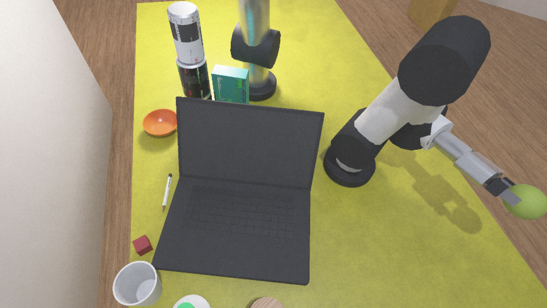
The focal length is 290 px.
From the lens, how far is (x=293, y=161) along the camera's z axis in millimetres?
719

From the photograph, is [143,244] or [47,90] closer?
[143,244]

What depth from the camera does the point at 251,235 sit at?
67.4 cm

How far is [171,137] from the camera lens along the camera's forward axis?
0.841 metres

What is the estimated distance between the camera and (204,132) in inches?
27.41

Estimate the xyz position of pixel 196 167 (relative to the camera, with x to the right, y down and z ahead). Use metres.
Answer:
(-0.197, 0.035, 0.738)

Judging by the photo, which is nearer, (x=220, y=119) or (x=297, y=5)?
(x=220, y=119)

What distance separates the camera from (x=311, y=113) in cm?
66.5

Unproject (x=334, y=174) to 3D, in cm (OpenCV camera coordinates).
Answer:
(16.2, 5.4, 76.6)

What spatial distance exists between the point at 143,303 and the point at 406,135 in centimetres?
65.5

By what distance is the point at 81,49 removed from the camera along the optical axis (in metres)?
2.007

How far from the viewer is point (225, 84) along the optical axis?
0.768m

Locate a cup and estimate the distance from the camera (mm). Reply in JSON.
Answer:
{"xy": [137, 285], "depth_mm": 597}

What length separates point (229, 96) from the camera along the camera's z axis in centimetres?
80.2

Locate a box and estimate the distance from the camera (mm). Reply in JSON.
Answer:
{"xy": [231, 84], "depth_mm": 763}

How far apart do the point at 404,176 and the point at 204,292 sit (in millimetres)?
603

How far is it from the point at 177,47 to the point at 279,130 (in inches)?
11.97

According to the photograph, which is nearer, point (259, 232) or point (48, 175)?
point (259, 232)

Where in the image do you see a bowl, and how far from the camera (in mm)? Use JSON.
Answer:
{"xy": [160, 122], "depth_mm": 865}

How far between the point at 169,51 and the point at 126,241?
83.1cm

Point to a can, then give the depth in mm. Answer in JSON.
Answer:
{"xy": [194, 79], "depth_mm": 723}
